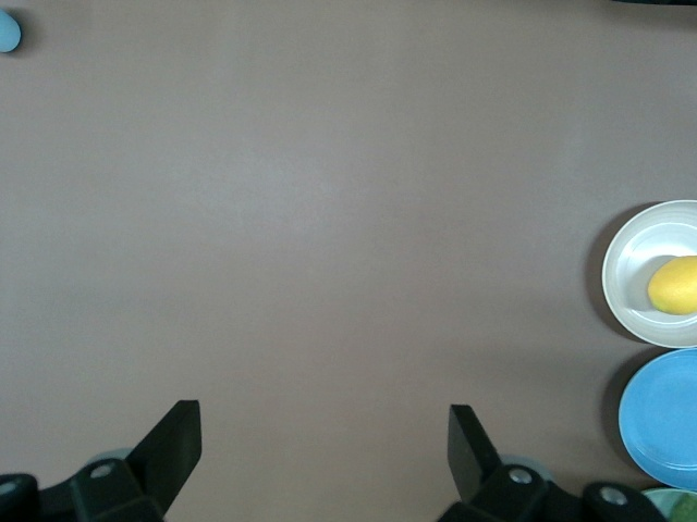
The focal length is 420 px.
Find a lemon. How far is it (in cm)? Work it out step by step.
Pixel: (673, 282)
Edge pixels: (672, 259), (672, 313)
Size in the image = 313 − 259 = 54 px
Real size ≈ 6.9 cm
Distance from the camera = focal length × real size / size in the image = 420 × 6.9 / 54 = 53.7 cm
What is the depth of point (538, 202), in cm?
58.9
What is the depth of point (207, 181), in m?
0.64
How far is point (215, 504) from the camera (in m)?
0.67
